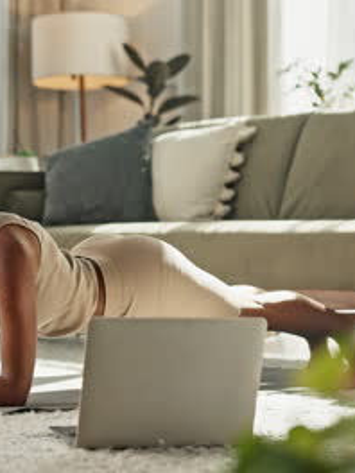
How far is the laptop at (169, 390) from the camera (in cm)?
155.9
